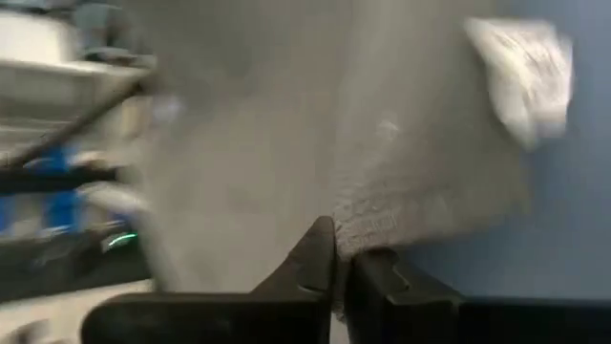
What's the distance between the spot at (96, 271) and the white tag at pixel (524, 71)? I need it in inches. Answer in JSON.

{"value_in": 34.6}

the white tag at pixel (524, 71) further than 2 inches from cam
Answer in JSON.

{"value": true}

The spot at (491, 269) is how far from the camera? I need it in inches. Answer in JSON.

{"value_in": 5.7}

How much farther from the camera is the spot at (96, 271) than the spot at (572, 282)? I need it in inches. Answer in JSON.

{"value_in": 23.7}

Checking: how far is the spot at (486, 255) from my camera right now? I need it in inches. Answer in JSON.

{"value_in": 5.7}

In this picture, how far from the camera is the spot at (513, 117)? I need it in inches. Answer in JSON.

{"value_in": 4.5}

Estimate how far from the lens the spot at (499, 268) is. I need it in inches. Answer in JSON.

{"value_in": 5.6}

